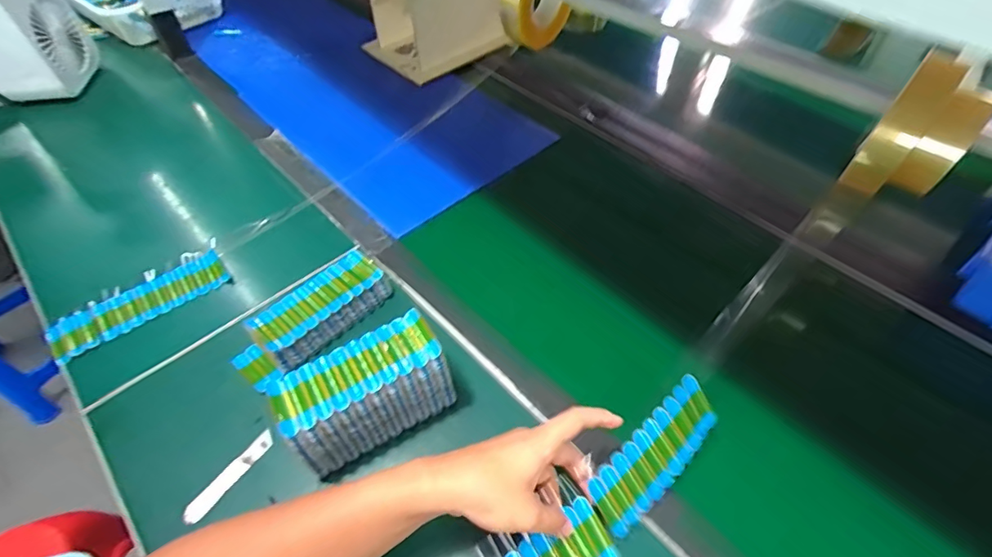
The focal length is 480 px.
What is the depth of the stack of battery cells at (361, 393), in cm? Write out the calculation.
Edges: (281, 437), (441, 347)
True span: about 18.0 cm
Span in the image = sqrt((441 - 281)^2 + (437 - 347)^2) = 184 px
Distance = focal length * true span / span in the image = 480 * 18.0 / 184 = 47.0 cm
